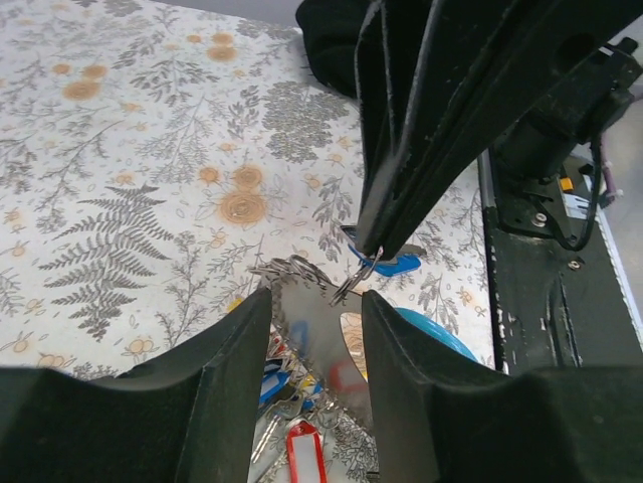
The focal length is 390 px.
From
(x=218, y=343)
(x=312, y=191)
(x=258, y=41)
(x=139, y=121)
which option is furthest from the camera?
(x=258, y=41)

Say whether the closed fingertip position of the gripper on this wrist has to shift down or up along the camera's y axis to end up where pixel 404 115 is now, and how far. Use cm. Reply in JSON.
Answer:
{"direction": "up", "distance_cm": 5.8}

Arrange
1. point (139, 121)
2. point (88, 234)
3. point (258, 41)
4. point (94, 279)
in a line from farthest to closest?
point (258, 41), point (139, 121), point (88, 234), point (94, 279)

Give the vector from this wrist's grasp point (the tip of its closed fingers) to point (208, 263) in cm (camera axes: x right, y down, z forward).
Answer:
(-9.4, -0.5, 18.2)

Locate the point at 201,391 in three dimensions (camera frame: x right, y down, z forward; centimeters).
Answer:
(-2.1, 2.5, 6.6)

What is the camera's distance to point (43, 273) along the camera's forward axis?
0.310 meters

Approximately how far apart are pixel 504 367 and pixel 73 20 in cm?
68.3

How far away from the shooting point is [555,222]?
1.246 ft

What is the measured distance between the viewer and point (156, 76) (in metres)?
0.482

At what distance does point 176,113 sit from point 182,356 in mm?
423

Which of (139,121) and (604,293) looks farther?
(139,121)

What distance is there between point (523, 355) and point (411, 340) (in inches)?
10.35

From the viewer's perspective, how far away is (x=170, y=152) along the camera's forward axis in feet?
1.330

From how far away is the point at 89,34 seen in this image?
0.524 metres

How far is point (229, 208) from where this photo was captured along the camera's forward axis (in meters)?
0.369

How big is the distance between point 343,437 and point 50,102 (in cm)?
46.5

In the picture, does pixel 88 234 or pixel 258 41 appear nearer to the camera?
pixel 88 234

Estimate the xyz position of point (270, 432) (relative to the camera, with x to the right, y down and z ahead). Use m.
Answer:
(-0.035, 0.123, 0.259)

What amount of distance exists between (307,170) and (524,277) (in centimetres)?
23.3

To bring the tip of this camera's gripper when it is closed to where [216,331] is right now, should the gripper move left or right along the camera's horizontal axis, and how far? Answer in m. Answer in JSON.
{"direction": "left", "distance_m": 0.024}

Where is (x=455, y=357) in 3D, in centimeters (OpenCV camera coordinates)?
(2.8, 2.4, 8.4)

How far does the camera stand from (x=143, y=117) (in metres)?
0.434

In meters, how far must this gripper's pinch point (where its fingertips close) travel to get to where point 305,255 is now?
0.198

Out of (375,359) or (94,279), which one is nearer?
(375,359)

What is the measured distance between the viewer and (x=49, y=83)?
453mm

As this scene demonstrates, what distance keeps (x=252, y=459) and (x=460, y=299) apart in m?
0.206

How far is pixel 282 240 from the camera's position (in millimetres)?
353
